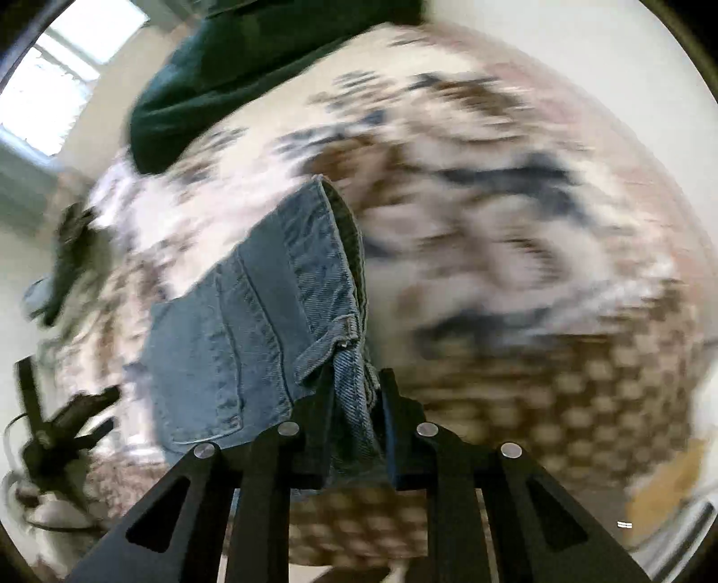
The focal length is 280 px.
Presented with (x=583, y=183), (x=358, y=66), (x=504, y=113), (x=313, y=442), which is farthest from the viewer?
(x=358, y=66)

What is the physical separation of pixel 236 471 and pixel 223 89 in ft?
1.848

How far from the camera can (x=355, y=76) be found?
0.261 metres

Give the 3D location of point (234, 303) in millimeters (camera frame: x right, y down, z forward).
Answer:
(-100, 3, 193)

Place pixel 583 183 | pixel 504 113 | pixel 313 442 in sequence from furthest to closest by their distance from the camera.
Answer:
pixel 504 113 → pixel 583 183 → pixel 313 442

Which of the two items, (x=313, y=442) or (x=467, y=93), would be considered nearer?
(x=313, y=442)

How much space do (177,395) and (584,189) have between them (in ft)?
1.391

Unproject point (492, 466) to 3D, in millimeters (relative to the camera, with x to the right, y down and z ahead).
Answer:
(38, 49, 63)

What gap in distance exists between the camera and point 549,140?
17.0 cm

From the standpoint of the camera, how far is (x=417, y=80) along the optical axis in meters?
0.234

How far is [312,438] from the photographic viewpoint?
0.077m

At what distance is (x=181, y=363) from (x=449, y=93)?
0.396m

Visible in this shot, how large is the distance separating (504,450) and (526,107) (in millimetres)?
295

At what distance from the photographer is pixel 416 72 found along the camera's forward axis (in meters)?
0.237

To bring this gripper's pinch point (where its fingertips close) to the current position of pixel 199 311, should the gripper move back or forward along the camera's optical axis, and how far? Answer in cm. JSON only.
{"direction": "forward", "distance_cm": 8.7}

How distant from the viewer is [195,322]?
0.217 m

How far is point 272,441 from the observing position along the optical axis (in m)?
0.071

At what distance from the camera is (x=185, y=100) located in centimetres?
31.5

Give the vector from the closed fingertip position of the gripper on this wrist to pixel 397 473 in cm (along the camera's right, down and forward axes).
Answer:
(0.8, 1.1, -6.6)

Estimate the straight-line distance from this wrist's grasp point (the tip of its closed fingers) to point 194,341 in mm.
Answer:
179

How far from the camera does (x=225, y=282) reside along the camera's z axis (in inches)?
8.03

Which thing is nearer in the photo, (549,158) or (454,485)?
(454,485)

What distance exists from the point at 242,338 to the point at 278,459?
0.447 feet

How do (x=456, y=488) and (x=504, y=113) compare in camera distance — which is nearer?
(x=456, y=488)

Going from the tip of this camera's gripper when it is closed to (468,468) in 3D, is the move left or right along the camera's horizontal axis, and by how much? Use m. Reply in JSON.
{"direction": "right", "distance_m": 0.027}

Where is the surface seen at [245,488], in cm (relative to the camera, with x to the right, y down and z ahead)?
(-3.0, 4.8, 5.1)

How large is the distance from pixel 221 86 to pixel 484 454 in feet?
1.948
